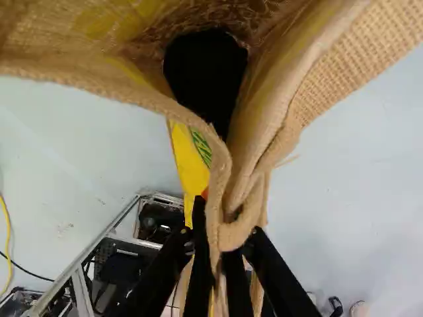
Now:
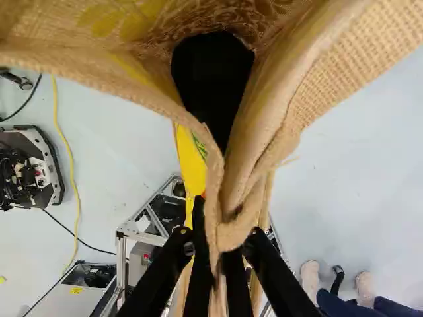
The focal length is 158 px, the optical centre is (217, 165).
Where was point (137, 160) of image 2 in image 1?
[89, 166]
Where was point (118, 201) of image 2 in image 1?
[62, 219]
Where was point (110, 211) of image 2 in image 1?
[52, 232]
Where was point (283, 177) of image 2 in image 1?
[289, 201]
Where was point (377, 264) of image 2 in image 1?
[374, 294]
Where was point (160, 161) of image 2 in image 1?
[124, 169]
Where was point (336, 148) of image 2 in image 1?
[358, 168]
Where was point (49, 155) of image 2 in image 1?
out of view
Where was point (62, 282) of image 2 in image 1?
out of view
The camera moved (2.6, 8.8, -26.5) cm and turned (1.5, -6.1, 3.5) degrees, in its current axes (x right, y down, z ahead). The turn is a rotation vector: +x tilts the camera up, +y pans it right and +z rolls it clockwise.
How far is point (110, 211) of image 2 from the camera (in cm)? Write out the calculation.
Same point in image 1: (52, 232)
Lens distortion: too large to triangulate
Depth ≈ 114.0 cm
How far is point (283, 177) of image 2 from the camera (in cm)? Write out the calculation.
Same point in image 1: (289, 201)
Lens distortion: small
With the camera's turn undone = (289, 201) rotated by (-1.5, 6.1, -3.5) degrees = (313, 202)
Disparity in x = 313 - 283 = 30 px
Pixels from centre = 313 - 217 = 96 px
Depth = (focal length × move right - pixels from centre × move ahead) / disparity = (158 × 2.6 - 96 × (-26.5)) / 30 = (410.8 - (-2544)) / 30 = 2954.8 / 30 = 98.5 cm
